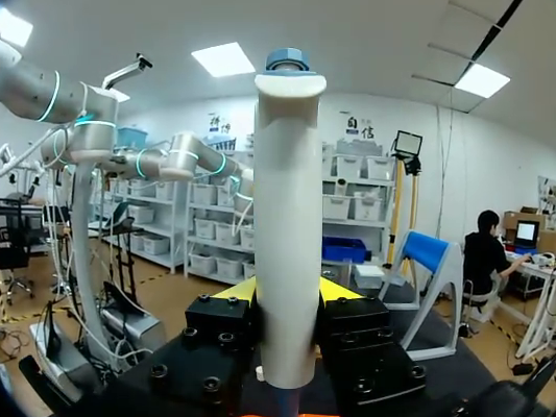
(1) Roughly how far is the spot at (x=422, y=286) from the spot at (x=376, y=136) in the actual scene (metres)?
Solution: 2.1 meters
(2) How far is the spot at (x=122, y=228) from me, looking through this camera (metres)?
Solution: 1.4 meters
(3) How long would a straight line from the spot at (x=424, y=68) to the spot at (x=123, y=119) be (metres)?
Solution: 5.4 meters
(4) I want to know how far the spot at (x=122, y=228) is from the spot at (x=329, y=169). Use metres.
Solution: 2.0 meters
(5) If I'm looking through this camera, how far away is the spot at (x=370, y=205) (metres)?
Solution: 2.0 meters
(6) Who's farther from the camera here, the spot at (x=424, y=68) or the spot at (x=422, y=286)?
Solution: The spot at (x=422, y=286)
